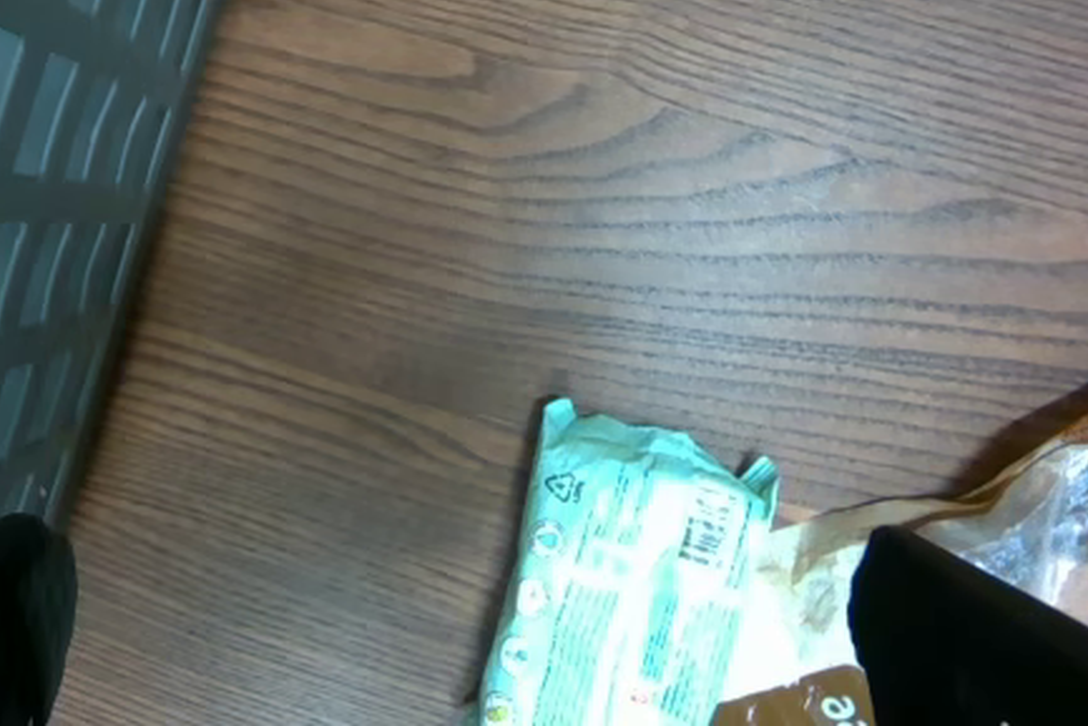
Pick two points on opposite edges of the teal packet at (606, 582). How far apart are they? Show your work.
True span ≈ 7.1 cm
Edges: (519, 561), (739, 615)
Span in pixels = √((739 − 519)² + (615 − 561)²) = 227 px
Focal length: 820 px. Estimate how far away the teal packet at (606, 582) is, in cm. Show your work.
Depth = focal length × true span / span in pixels = 820 × 7.1 / 227 = 25.6 cm
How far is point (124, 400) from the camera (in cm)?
29.2
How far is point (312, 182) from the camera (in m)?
0.286
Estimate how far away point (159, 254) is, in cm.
29.1
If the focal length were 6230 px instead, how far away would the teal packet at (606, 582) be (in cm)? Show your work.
Depth = focal length × true span / span in pixels = 6230 × 7.1 / 227 = 194.9 cm
